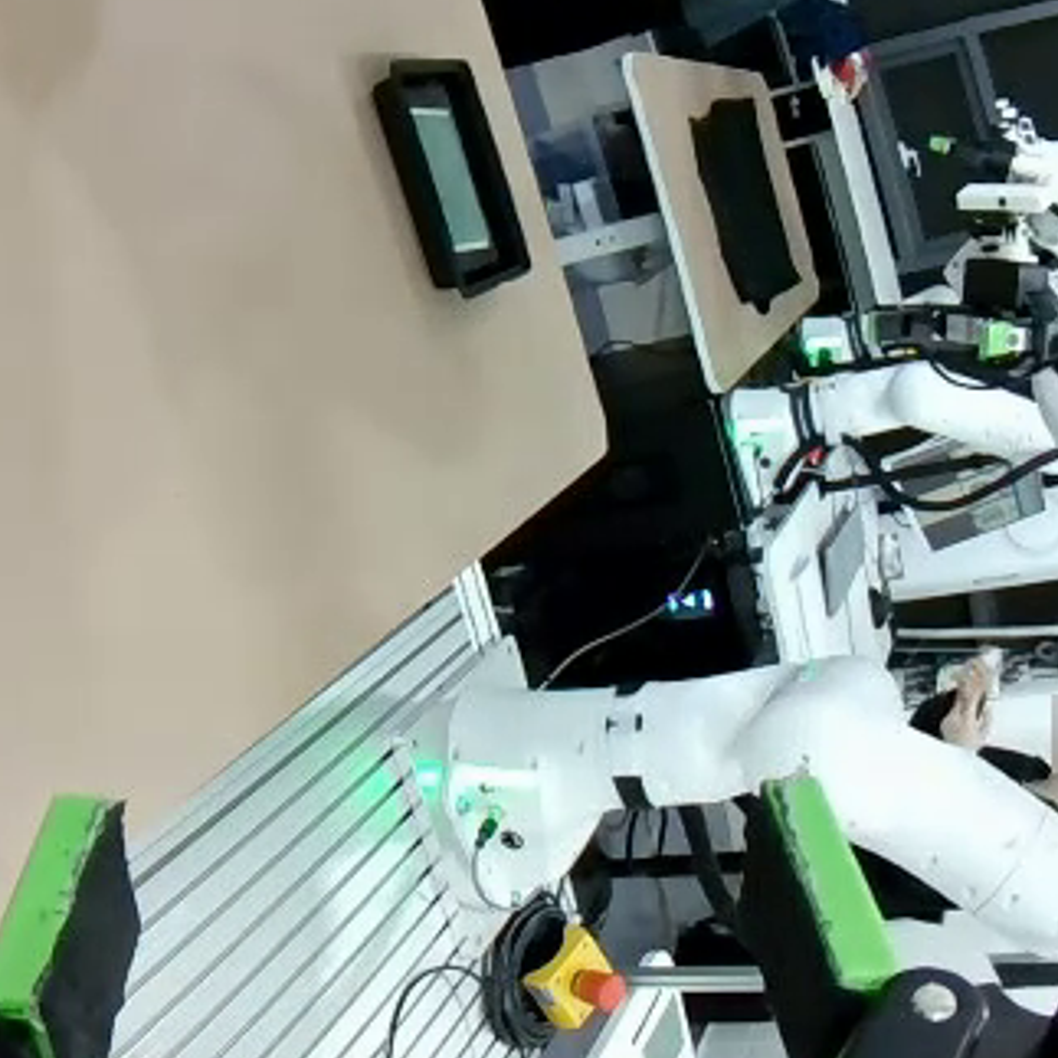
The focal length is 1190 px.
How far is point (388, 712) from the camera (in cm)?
101.7
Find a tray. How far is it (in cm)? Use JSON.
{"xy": [401, 145], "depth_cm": 87.4}
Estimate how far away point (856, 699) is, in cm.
88.4
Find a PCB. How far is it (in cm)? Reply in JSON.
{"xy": [463, 178], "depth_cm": 95.3}
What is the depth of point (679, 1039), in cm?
136.1
